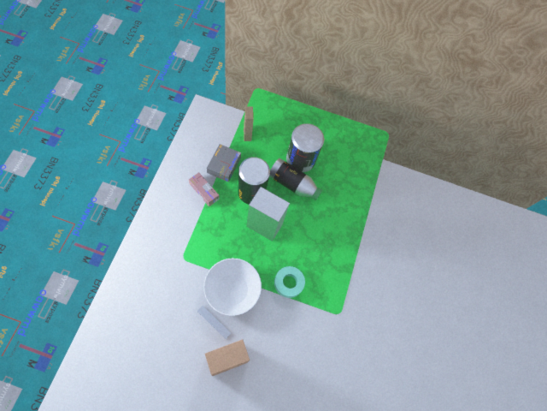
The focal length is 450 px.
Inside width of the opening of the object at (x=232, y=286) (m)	0.117 m
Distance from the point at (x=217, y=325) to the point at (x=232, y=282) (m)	0.097 m
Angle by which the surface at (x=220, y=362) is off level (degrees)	0°
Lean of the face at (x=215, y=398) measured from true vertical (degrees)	90°
